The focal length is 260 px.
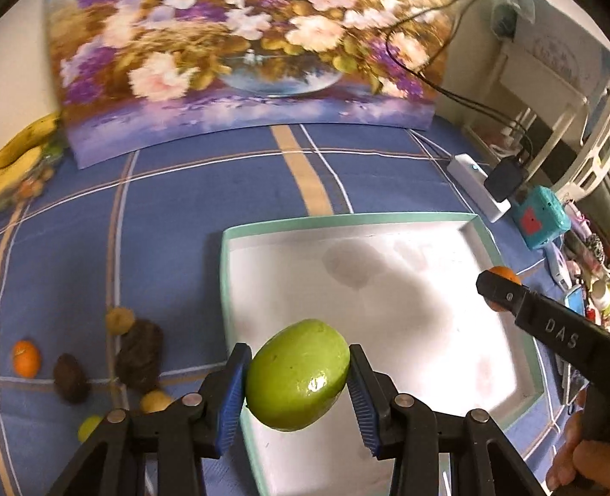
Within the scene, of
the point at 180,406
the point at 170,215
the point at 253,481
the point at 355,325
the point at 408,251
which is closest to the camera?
the point at 180,406

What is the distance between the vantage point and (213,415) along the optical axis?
2.47 inches

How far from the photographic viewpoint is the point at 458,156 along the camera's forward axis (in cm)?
34.8

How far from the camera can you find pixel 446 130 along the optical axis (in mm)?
460

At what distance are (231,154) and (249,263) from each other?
0.503ft

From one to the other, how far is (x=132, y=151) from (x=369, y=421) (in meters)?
0.39

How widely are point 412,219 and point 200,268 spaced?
0.685 ft

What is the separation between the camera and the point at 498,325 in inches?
8.87

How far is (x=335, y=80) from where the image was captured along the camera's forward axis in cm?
31.9

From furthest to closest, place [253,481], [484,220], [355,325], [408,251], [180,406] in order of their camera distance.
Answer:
[484,220] > [408,251] > [355,325] > [253,481] > [180,406]

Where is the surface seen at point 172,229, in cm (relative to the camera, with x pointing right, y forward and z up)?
(-12.4, 22.7, 2.0)

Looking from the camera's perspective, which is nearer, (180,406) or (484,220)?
(180,406)

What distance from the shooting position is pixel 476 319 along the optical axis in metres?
0.22

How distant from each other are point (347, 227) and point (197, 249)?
0.449 ft

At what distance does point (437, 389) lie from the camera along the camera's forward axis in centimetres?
18.1

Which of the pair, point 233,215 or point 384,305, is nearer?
point 384,305

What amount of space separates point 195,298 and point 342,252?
5.29 inches

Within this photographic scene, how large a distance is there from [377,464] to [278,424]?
0.13 meters

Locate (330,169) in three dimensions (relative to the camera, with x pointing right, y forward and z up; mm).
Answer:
(30, 296, 91)

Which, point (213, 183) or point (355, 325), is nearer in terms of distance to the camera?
point (355, 325)

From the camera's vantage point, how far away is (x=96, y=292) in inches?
7.13

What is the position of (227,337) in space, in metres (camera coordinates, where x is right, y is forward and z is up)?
(-0.050, 0.157, -0.057)

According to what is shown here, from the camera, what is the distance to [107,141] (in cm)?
26.1
